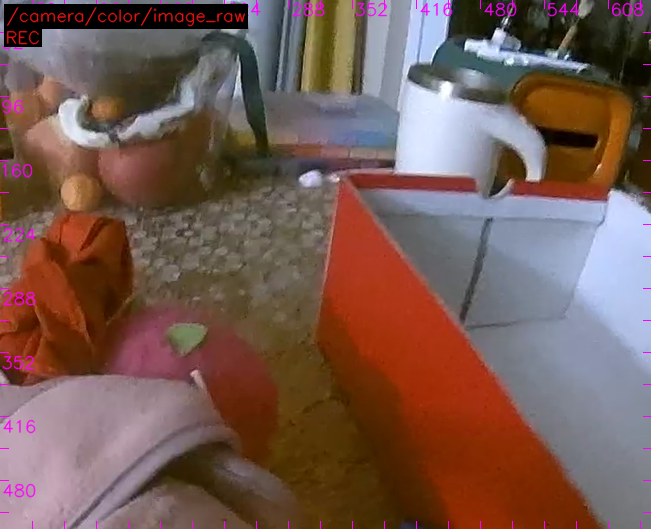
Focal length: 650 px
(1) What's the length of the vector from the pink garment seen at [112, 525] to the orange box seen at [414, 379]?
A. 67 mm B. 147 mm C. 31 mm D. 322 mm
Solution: B
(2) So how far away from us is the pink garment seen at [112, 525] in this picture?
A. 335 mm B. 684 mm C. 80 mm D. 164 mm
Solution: D
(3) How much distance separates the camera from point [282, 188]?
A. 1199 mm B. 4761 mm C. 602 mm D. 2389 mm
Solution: C
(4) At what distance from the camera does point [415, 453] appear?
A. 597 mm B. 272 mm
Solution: B
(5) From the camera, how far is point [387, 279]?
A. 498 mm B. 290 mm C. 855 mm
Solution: B
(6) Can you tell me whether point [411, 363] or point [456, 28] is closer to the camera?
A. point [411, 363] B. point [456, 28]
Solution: A
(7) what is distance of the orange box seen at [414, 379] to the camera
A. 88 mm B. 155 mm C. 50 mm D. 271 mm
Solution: D
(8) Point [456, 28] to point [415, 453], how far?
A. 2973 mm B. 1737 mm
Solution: B
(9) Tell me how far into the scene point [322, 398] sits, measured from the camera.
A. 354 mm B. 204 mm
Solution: A
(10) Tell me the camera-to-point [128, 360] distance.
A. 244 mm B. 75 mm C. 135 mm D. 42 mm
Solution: A
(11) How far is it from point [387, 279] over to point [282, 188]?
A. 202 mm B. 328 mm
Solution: B
